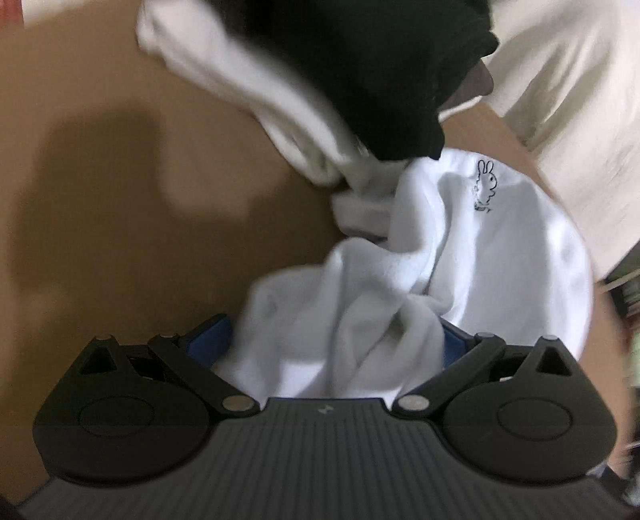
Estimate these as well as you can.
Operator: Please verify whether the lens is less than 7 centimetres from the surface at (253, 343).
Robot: No
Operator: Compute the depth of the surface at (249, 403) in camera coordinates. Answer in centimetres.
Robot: 6.3 centimetres
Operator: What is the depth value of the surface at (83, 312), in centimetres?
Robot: 10.6 centimetres
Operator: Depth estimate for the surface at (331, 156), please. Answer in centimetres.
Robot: 18.0 centimetres
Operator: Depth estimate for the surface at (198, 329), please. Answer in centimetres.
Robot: 11.1 centimetres
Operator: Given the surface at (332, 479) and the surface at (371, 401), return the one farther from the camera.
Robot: The surface at (371, 401)
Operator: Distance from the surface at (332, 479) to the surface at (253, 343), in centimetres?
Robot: 10.1 centimetres
